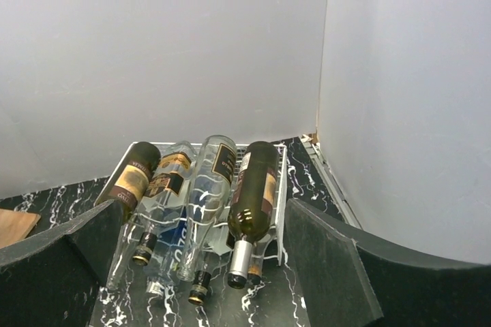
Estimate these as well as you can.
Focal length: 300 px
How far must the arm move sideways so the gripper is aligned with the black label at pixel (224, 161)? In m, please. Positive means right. +0.04
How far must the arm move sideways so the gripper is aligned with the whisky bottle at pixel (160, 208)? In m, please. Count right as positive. -0.08
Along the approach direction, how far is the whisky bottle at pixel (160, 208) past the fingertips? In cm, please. 21
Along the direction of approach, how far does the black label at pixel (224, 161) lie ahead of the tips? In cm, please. 30
